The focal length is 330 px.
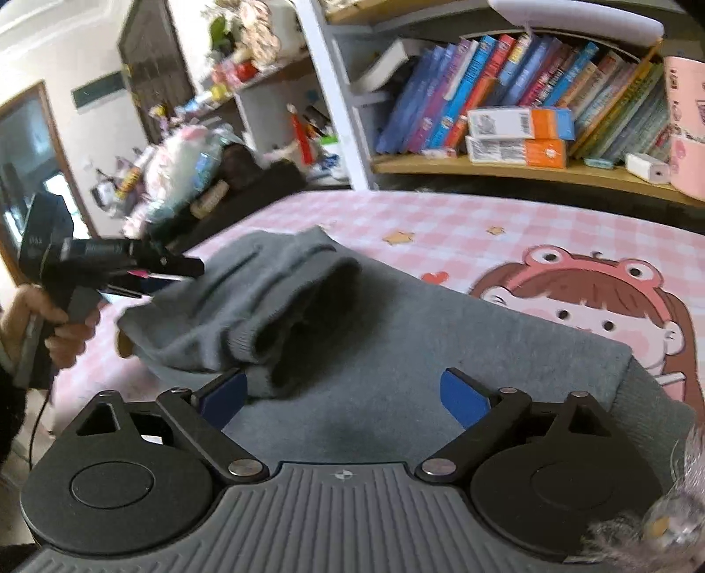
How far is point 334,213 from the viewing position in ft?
1.672

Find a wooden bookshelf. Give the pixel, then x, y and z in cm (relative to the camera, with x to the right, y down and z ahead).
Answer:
(507, 170), at (22.8, -17.0, 38.9)

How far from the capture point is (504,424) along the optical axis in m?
0.069

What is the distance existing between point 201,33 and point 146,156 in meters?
0.929

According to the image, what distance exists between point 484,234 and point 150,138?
2.759 metres

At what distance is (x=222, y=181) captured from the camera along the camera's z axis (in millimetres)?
657

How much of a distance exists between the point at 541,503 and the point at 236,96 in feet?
3.230

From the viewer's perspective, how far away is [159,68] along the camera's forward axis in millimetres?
1440

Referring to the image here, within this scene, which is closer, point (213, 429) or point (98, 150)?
point (213, 429)

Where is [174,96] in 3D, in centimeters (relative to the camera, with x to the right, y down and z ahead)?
(-100.4, -118.2, 151.9)

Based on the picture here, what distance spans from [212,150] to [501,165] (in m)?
0.567

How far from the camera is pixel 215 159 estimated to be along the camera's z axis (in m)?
0.611

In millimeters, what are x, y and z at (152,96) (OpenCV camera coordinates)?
(-1331, -1389, 1718)

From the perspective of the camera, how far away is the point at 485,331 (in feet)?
0.524

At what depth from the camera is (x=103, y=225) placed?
212.6 centimetres

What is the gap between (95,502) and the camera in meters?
0.036

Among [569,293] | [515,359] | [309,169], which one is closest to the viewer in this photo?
[515,359]

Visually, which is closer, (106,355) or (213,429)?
(213,429)
